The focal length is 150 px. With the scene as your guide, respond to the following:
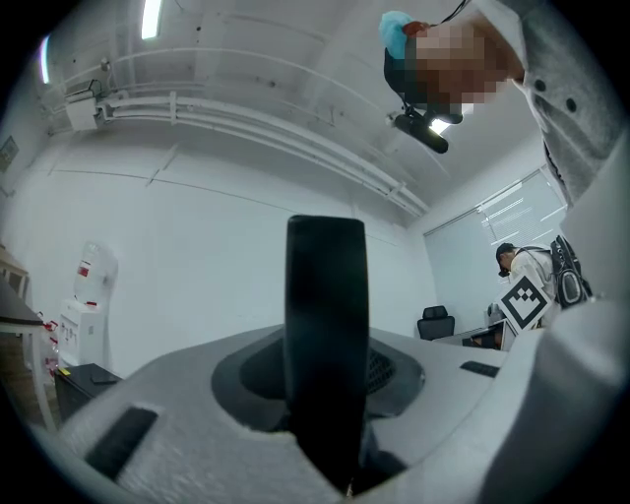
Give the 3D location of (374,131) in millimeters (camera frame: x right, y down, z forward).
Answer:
(1047, -2143, 2122)

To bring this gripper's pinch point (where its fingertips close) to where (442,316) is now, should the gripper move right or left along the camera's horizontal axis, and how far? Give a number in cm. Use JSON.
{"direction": "right", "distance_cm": 180.1}

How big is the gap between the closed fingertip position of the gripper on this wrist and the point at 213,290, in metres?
1.210

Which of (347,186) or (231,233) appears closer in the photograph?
(231,233)

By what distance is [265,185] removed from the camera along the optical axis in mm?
1575

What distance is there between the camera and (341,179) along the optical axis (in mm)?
2339

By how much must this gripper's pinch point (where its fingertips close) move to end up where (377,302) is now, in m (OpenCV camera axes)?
(0.758, 0.583, 1.603)

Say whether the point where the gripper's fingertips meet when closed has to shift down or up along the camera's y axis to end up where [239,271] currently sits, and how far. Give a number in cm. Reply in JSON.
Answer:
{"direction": "down", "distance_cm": 10.9}

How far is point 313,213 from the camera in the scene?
69.01 inches

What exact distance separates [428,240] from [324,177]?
2163mm

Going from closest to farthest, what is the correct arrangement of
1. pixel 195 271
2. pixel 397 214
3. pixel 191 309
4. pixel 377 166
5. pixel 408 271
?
pixel 191 309, pixel 195 271, pixel 408 271, pixel 377 166, pixel 397 214

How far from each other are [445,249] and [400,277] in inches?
37.78

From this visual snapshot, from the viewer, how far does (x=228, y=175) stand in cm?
140.0

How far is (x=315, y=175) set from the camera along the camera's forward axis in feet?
6.761

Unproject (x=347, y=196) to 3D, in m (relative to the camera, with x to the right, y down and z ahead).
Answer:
(0.509, -0.871, 2.235)

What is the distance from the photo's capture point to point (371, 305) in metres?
1.652

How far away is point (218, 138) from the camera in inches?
59.19

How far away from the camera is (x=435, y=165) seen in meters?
2.388

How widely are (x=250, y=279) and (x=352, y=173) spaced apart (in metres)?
1.713

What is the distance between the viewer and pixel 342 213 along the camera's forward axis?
200.1 centimetres

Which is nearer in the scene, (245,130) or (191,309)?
(191,309)

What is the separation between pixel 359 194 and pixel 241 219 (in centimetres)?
196.9

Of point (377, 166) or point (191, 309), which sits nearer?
point (191, 309)

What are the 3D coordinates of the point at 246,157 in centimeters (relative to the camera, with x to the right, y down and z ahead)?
(-87.2, -118.4, 160.1)

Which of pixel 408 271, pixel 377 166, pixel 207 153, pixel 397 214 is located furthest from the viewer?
pixel 397 214

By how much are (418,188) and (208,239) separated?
374.4 cm

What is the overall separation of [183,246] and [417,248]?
3.360 metres
